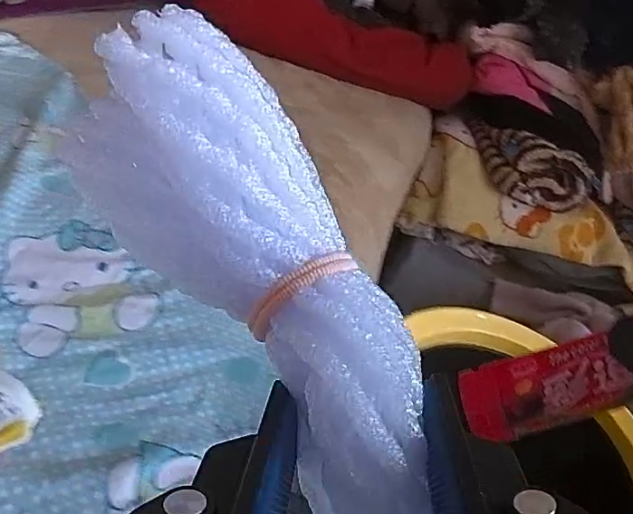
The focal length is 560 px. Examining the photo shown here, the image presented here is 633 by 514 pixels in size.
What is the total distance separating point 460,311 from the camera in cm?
41.7

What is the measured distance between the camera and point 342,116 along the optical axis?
2.426 feet

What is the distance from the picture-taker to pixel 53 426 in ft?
0.807

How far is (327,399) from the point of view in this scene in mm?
96

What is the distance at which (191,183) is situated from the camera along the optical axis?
0.344ft

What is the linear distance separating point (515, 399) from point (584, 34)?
2.612 ft

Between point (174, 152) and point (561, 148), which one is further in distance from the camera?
point (561, 148)

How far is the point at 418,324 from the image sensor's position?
0.386m

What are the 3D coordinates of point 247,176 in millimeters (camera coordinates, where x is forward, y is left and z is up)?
(106, 13, 16)

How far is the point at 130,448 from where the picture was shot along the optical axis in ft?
0.834

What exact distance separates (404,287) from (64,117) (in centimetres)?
65.5

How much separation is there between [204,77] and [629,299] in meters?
1.005

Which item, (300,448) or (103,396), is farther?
(103,396)

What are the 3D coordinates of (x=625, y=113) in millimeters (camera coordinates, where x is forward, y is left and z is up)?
(792, -502, 239)

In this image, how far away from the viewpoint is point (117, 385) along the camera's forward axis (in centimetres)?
28.6

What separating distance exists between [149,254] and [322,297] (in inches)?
1.48

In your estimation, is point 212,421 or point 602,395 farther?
point 212,421

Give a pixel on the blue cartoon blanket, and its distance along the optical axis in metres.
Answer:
(37, 198), 0.365 metres
